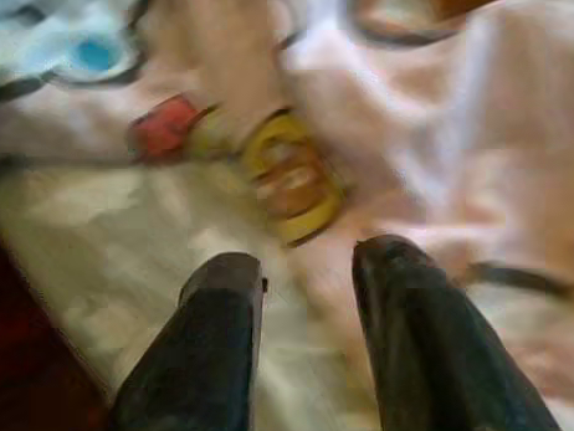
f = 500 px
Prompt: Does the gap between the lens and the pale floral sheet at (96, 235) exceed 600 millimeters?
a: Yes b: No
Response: b

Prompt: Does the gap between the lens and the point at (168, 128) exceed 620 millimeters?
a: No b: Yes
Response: a

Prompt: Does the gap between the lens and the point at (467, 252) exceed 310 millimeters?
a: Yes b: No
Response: b

